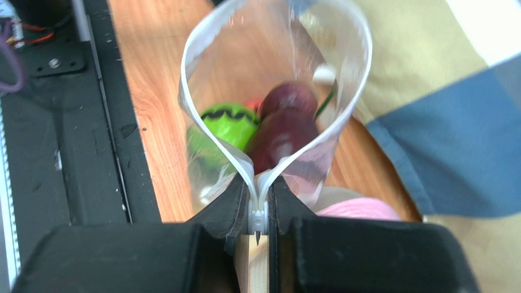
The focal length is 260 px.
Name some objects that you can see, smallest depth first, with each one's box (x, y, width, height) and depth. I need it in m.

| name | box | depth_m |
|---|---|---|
| green toy ball | [201, 103, 59, 48] | 0.142 |
| dark red onion | [260, 81, 57, 39] | 0.149 |
| pink bowl | [317, 197, 84, 24] | 0.315 |
| blue and beige cloth | [356, 0, 165, 293] | 0.317 |

